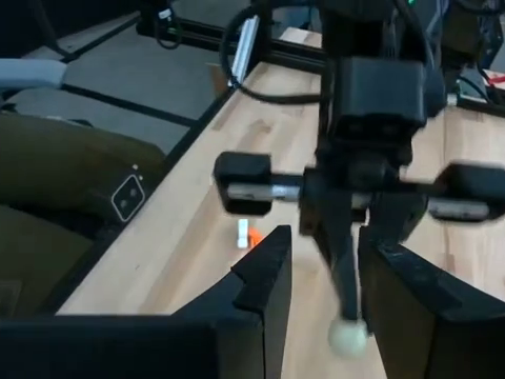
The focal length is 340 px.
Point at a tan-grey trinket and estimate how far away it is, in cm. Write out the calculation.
Pixel: (346, 336)
Endpoints: (328, 337), (367, 339)
Size in the image = sqrt((367 - 328)**2 + (339 - 337)**2) = 39 px
Physical size ~ 2.1 cm
Distance = focal length * physical size / size in the image = 340 * 2.1 / 39 = 18.3 cm
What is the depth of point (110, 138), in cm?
69.9
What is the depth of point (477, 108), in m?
0.64
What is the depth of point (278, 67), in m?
0.69
